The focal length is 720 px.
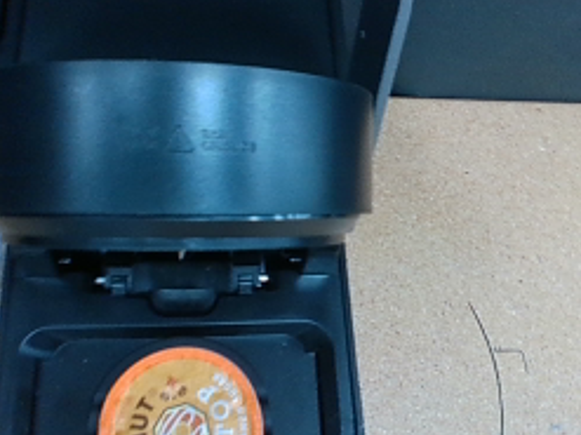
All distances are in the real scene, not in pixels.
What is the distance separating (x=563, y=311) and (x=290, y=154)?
1.553 ft

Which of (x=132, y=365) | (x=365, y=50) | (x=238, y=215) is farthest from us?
(x=132, y=365)

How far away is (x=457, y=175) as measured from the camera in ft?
2.003

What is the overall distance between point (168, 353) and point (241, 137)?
0.105 meters

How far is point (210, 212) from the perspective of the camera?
0.152 meters

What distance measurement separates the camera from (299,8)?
27.4 centimetres

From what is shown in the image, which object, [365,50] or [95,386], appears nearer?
[365,50]

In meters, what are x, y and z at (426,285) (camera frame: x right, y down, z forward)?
(0.107, 0.054, 0.563)

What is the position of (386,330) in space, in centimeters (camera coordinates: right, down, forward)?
(7.3, 8.5, 54.4)

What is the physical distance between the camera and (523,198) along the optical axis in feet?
1.999

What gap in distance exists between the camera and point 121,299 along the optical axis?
248 mm

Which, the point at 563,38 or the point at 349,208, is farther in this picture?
the point at 563,38

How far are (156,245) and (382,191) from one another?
448 millimetres

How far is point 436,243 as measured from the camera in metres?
0.579

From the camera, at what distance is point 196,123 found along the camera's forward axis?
0.151m

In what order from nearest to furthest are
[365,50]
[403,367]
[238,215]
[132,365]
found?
1. [238,215]
2. [365,50]
3. [132,365]
4. [403,367]

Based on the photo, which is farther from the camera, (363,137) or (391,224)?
(391,224)

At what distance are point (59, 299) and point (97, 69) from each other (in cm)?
11.8

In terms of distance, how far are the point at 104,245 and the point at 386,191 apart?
0.452 meters

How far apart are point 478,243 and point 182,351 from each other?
39.8cm

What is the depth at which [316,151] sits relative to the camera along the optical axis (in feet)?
0.536

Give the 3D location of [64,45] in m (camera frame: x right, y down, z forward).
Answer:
(-0.078, -0.059, 0.252)

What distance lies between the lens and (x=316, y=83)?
0.162 m
